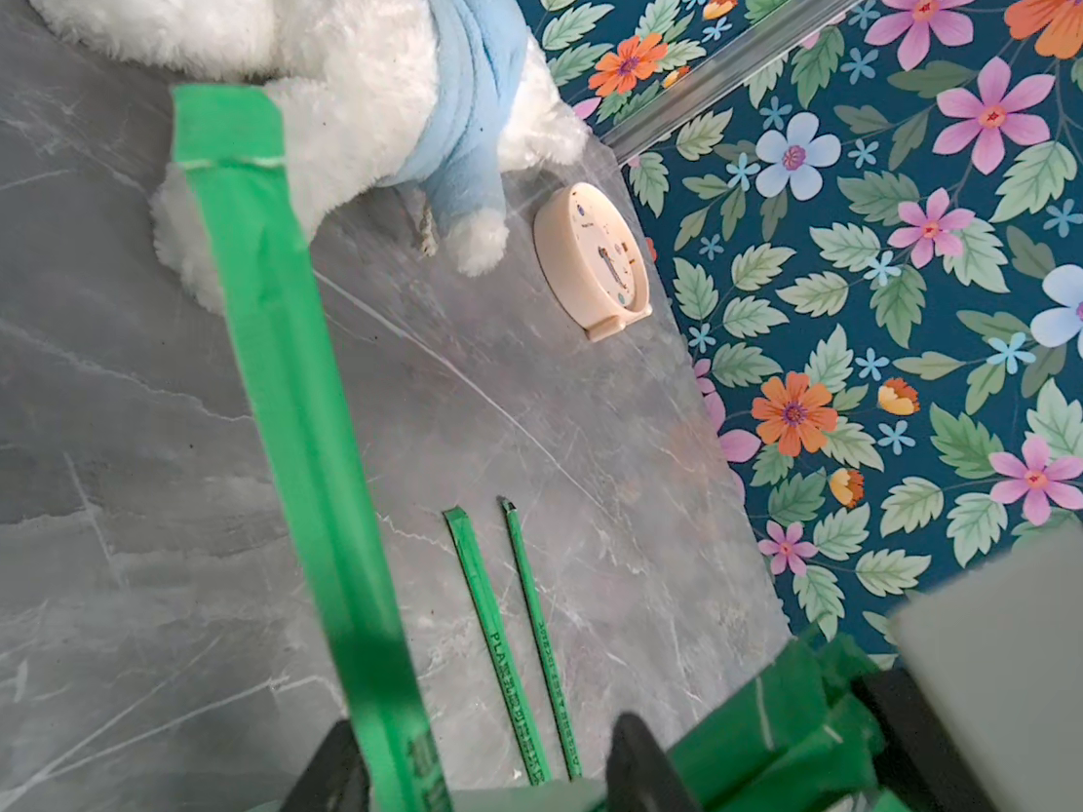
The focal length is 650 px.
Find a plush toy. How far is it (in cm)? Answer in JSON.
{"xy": [396, 58], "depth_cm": 31.2}
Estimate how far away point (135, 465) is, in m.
0.25
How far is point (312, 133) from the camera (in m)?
0.29
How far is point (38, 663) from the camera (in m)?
0.21
